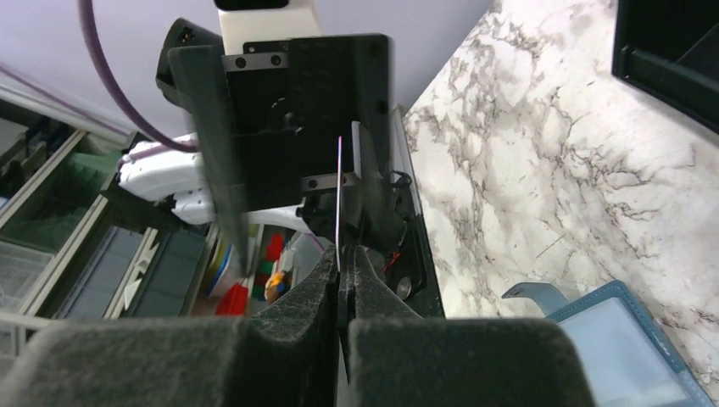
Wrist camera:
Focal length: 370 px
more remote of the spot at x=292, y=162 and the spot at x=495, y=275 - the spot at x=495, y=275
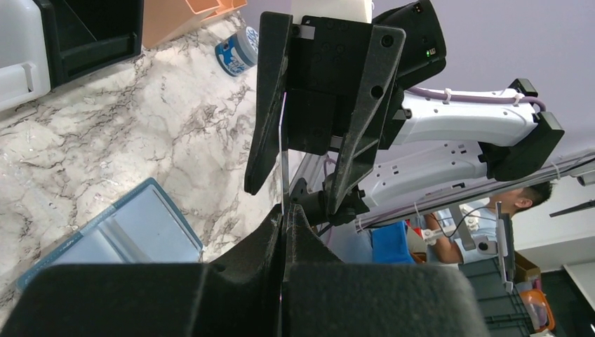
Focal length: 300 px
more remote of the spot at x=363, y=120 and the spot at x=271, y=264 - the spot at x=363, y=120
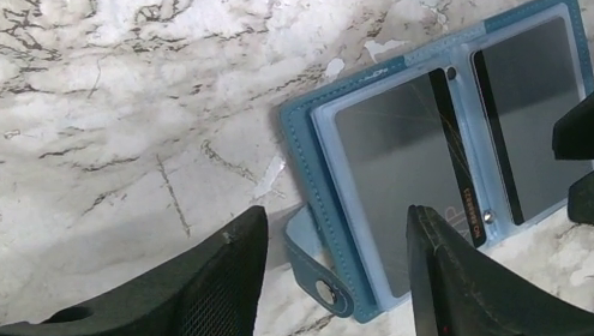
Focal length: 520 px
more remote of the spot at x=30, y=181 and the spot at x=276, y=257 - the spot at x=276, y=257
